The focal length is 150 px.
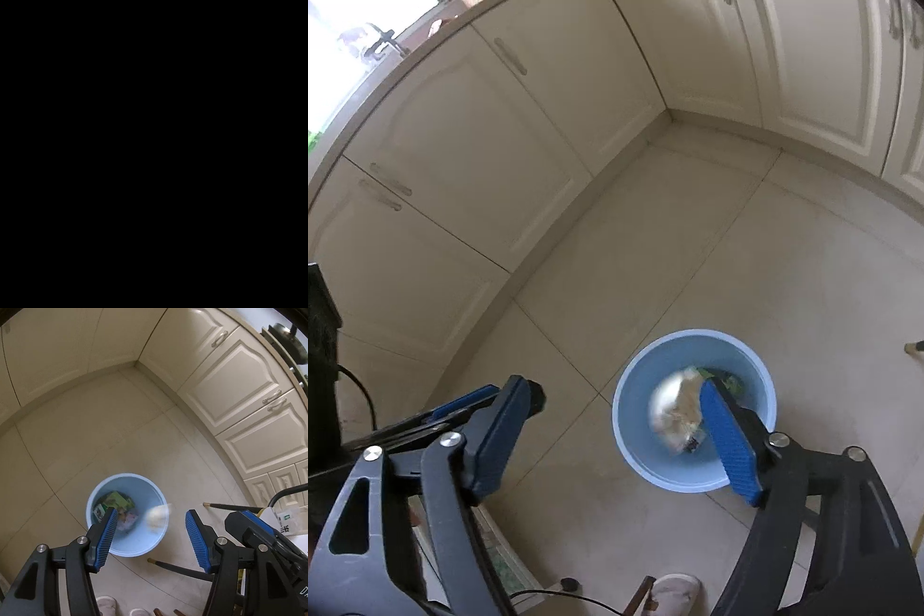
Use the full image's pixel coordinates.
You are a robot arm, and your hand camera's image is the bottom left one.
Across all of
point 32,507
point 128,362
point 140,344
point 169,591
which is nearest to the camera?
point 32,507

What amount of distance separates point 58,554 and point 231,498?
1164mm

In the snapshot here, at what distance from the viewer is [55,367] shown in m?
0.491

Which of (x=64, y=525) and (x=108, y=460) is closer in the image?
(x=64, y=525)

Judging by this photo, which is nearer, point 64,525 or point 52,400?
point 64,525

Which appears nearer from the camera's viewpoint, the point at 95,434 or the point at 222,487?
the point at 95,434

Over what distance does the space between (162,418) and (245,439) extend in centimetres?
56.3

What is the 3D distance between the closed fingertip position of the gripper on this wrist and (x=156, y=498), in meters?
0.445

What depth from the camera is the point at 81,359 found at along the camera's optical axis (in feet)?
1.909

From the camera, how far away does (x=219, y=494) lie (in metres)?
0.967

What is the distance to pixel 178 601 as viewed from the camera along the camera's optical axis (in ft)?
1.986

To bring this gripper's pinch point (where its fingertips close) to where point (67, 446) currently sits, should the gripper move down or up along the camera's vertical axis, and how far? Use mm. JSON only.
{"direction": "up", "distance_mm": 130}

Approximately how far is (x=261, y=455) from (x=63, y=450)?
3.772 ft

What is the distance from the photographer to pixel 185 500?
84.1 cm

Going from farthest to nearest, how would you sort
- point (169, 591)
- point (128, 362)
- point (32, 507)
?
1. point (128, 362)
2. point (169, 591)
3. point (32, 507)

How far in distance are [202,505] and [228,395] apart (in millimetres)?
692

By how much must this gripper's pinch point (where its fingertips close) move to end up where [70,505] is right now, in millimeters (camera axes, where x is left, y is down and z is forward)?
(372, 141, 453)

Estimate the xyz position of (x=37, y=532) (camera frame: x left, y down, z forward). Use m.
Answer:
(0.518, 0.298, 0.468)

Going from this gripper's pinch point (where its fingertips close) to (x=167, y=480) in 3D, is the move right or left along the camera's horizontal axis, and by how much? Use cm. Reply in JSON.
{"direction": "right", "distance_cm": 7.9}

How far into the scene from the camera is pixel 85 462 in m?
0.676

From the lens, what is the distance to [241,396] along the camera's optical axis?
69.6 cm

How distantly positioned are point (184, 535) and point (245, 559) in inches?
31.46

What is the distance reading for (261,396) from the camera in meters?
0.606

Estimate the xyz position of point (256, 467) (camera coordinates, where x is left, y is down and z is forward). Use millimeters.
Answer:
(-715, 24, 886)

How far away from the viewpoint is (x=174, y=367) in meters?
0.853

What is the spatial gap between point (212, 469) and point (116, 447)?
66.1 cm

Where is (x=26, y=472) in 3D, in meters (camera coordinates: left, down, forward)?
(0.601, 0.033, 0.525)
